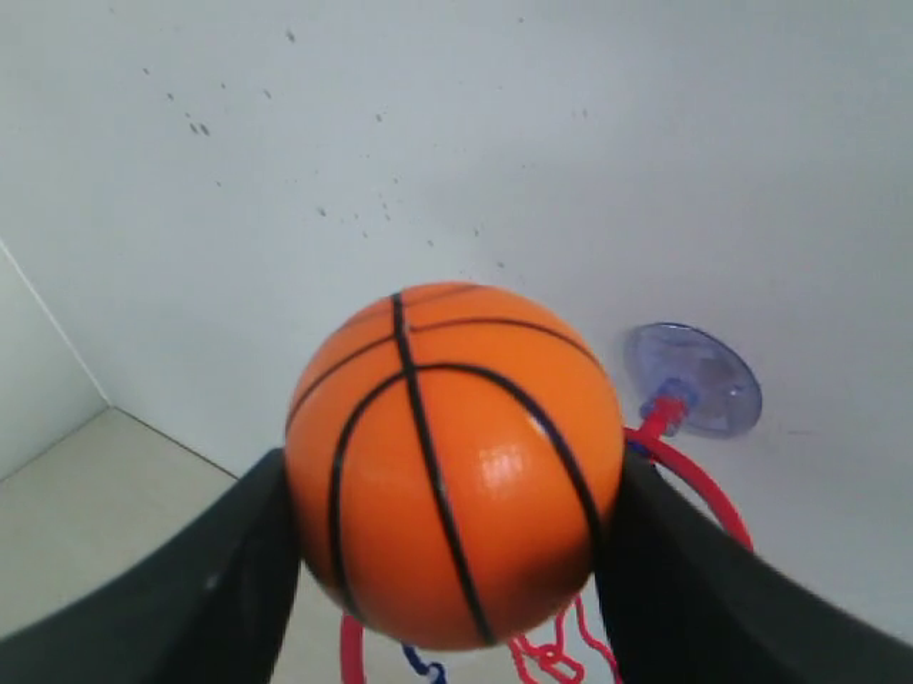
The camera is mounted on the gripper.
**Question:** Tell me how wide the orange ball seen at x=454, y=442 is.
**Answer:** 4.9 centimeters

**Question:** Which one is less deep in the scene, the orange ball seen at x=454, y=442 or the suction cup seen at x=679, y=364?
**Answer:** the orange ball

